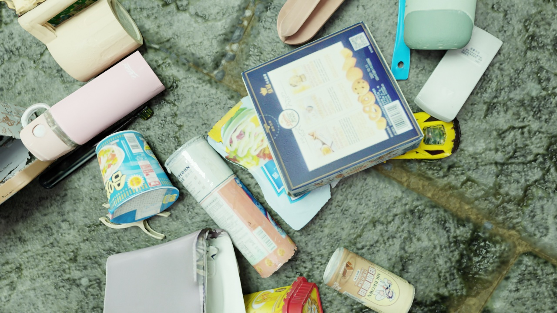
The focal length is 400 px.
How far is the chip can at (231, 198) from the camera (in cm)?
57.4
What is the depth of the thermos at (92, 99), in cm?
57.0
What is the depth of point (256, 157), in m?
0.55
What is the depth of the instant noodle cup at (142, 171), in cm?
57.3
